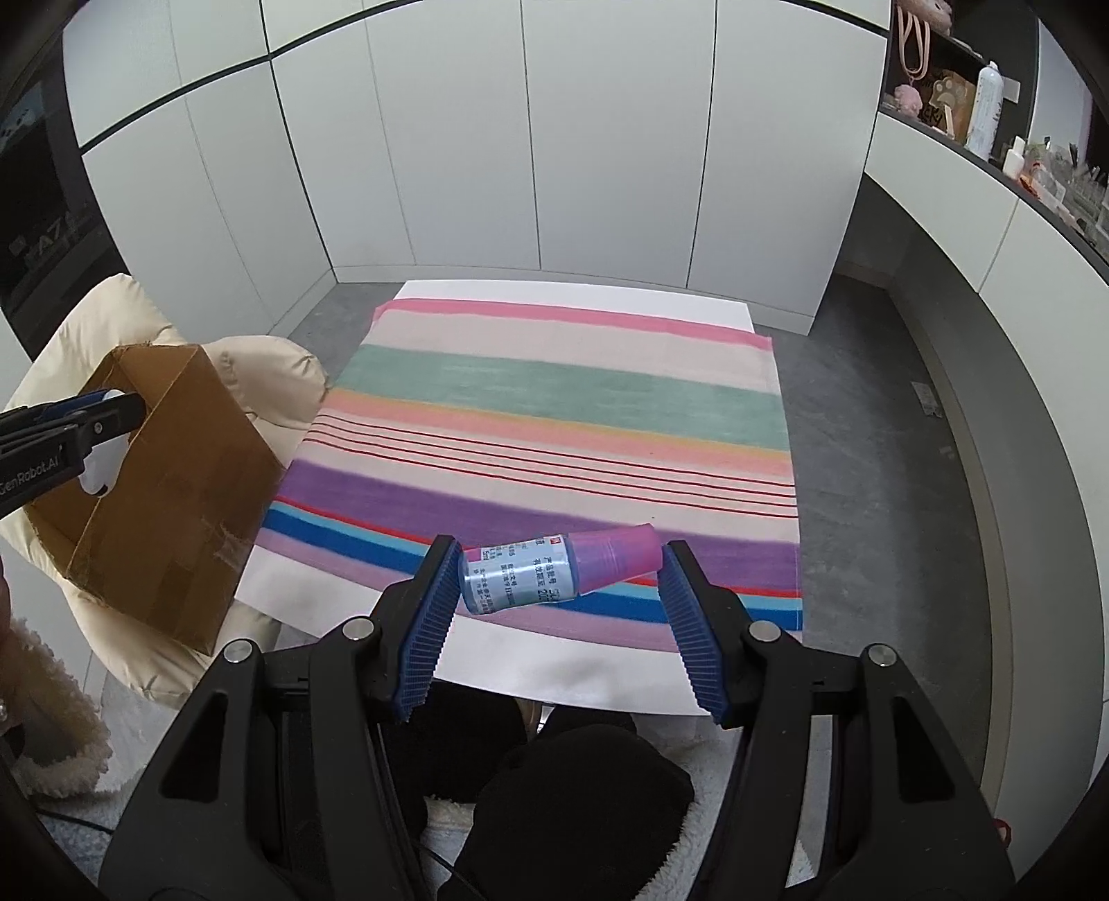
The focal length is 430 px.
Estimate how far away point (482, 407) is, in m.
0.471
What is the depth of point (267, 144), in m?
0.935
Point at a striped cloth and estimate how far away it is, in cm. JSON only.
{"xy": [555, 430], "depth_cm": 44.8}
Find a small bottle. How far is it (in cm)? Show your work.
Pixel: (555, 572)
Edge pixels: (555, 534), (566, 602)
Size in pixels = sqrt((566 - 555)^2 + (602 - 534)^2) = 69 px
True size ≈ 1.9 cm
Depth = focal length * true size / size in pixels = 430 * 1.9 / 69 = 11.8 cm
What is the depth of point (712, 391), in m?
0.474
